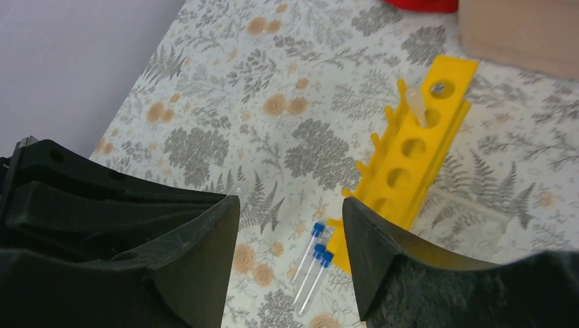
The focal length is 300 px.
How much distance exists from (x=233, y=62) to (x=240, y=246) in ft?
1.082

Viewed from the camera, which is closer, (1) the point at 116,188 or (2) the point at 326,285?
(1) the point at 116,188

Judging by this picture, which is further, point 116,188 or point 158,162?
point 158,162

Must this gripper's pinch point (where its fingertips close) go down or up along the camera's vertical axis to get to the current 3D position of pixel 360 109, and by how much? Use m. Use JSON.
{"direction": "up", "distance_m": 0.098}

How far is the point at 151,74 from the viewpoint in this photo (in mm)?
641

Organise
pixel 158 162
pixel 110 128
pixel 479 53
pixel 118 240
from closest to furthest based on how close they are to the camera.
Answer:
pixel 118 240 → pixel 479 53 → pixel 158 162 → pixel 110 128

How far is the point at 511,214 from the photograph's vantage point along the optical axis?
0.303 metres

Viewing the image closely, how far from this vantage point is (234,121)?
1.636ft

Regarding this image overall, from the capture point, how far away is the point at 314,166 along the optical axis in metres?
0.413

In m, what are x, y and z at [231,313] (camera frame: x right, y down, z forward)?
(-0.083, 0.200, 0.401)

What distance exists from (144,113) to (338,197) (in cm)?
45.7

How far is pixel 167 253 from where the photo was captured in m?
0.075

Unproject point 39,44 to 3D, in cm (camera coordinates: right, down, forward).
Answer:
(-47.1, -22.9, 54.3)

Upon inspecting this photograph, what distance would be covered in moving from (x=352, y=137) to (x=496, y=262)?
214mm

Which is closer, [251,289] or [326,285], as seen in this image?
[326,285]

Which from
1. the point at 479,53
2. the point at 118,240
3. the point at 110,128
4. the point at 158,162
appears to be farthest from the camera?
the point at 110,128

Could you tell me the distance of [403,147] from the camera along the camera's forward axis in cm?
28.2

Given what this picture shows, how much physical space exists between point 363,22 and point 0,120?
2.215 feet

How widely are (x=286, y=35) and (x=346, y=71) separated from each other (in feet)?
0.466

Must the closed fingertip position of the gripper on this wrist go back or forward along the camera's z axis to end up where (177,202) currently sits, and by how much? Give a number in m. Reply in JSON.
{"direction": "forward", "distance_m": 0.047}

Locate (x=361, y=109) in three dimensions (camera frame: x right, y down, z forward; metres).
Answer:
(0.096, -0.080, 0.408)

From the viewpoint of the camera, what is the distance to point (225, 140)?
1.626ft

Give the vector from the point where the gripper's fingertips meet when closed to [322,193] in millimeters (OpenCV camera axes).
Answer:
(41, 17, 247)

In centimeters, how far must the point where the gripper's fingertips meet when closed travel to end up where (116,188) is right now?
10.9

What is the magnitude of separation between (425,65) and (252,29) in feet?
1.048

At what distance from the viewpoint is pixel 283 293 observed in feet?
1.245

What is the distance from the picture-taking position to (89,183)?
167 millimetres
